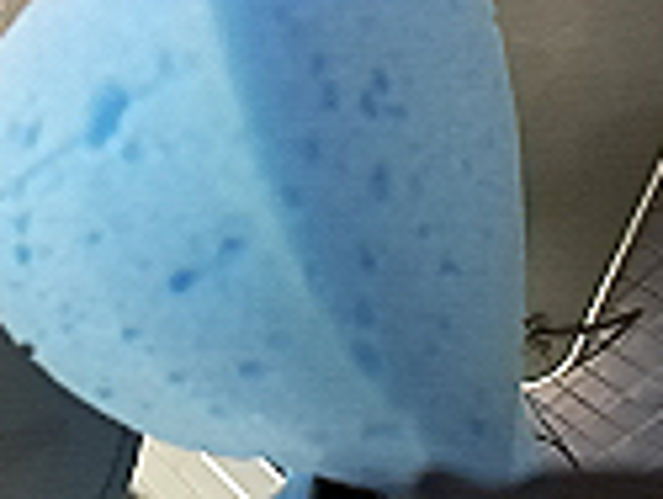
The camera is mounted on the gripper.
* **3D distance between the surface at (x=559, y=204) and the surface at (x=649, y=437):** 23.8 inches
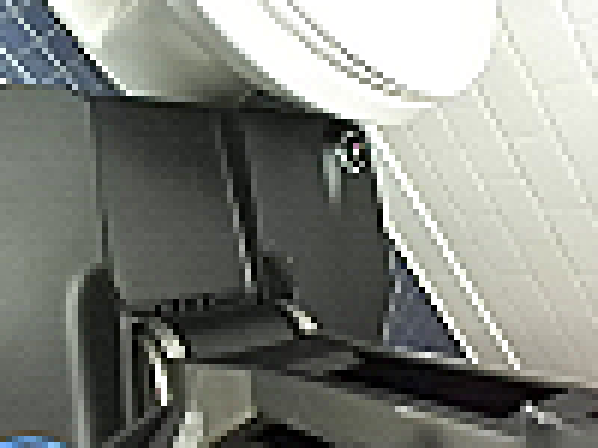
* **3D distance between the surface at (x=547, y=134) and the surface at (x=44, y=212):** 28.6 inches
